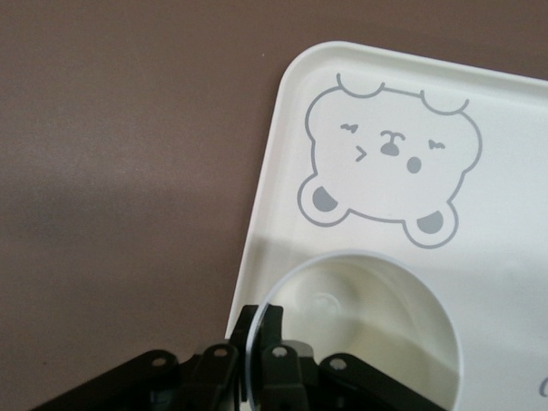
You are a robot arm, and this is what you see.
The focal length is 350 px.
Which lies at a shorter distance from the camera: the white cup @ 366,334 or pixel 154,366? pixel 154,366
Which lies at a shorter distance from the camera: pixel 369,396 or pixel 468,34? pixel 369,396
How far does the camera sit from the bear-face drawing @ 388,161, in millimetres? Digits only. 203
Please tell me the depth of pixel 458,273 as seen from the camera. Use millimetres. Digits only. 199
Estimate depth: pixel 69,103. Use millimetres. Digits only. 219
